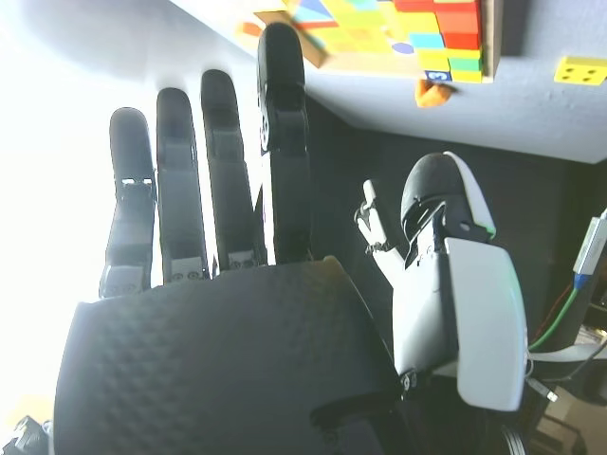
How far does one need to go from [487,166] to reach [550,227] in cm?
20.1

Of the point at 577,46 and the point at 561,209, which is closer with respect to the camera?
the point at 577,46

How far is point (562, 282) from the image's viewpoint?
2.180 feet

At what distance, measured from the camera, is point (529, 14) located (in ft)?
0.796

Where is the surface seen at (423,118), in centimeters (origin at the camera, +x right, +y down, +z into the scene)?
(23.0, -24.6, 58.6)

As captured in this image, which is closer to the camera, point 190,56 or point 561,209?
point 190,56

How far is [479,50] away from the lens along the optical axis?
0.827 feet

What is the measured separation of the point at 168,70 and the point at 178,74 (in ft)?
0.056

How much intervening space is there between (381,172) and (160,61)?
564 millimetres

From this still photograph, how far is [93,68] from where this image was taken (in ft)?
1.294

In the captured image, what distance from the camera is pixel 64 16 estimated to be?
0.352 metres

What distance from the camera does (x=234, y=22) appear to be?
0.370 m

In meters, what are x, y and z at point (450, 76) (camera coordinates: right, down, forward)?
(0.153, -0.178, 0.311)

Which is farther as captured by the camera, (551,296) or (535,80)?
(551,296)

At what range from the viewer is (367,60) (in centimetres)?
36.5

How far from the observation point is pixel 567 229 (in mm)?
652

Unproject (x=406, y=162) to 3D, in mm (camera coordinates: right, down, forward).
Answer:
(261, -213, 785)

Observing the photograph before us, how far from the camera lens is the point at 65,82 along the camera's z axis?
15.00 inches

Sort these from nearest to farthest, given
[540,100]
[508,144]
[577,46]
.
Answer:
[577,46]
[540,100]
[508,144]

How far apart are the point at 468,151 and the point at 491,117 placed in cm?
25.9

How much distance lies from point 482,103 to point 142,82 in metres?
0.512

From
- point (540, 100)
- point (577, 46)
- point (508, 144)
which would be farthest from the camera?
point (508, 144)

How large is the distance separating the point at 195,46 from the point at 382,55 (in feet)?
1.008
